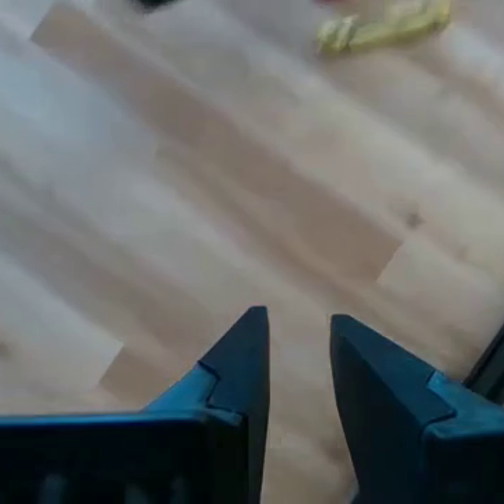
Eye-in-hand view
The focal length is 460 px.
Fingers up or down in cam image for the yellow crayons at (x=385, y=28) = Up
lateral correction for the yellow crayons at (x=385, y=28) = Right
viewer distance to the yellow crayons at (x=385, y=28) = 30.8 centimetres
